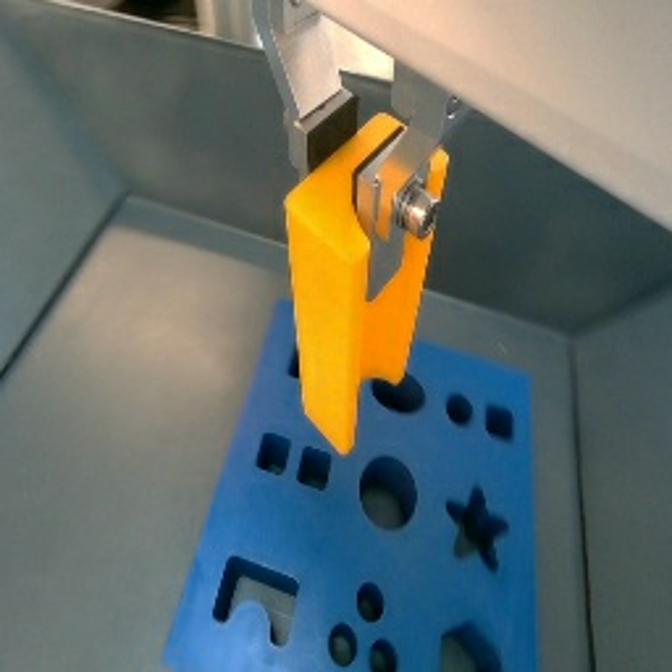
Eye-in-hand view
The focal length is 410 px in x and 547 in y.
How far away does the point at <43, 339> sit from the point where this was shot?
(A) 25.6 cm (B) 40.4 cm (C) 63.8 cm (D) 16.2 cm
(B) 40.4 cm
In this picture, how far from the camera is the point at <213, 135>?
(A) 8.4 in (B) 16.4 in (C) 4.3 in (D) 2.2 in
(B) 16.4 in
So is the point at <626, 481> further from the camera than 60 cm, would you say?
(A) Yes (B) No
(B) No
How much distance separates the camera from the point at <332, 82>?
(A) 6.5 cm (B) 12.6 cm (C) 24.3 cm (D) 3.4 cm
(B) 12.6 cm
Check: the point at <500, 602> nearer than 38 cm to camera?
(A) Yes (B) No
(A) Yes
